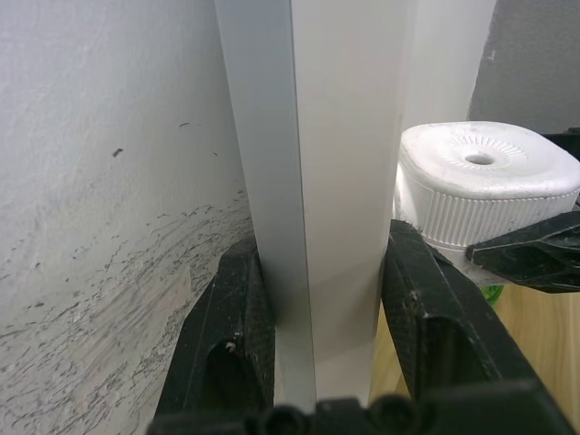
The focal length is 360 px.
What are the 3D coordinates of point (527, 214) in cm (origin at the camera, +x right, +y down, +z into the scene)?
(7.0, -0.1, 10.5)

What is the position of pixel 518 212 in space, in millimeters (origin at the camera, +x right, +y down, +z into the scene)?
(67, -1, 104)

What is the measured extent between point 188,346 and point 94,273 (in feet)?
0.162

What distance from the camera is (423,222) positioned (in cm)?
11.5

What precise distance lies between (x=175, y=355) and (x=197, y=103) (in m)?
0.073

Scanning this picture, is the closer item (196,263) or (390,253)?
(390,253)

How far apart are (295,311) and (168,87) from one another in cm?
6.8

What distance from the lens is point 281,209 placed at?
0.224 ft

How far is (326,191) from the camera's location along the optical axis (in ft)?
0.214

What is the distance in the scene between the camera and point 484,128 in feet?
0.427

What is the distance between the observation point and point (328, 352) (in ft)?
0.307

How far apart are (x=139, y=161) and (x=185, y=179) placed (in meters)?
0.018

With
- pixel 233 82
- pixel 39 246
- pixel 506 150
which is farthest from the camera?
pixel 506 150

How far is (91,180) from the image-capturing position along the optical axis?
88 millimetres

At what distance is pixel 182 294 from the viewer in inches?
5.10

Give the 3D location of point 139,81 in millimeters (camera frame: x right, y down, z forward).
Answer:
(-38, -34, 90)

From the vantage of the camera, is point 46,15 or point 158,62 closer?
point 46,15

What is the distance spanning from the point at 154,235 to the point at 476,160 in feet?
0.333

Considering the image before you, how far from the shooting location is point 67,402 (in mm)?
103

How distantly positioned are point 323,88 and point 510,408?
0.172ft

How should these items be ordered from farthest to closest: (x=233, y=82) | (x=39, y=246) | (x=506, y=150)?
(x=506, y=150)
(x=39, y=246)
(x=233, y=82)

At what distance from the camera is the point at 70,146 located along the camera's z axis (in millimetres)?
82

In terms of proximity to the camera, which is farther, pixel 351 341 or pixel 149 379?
pixel 149 379
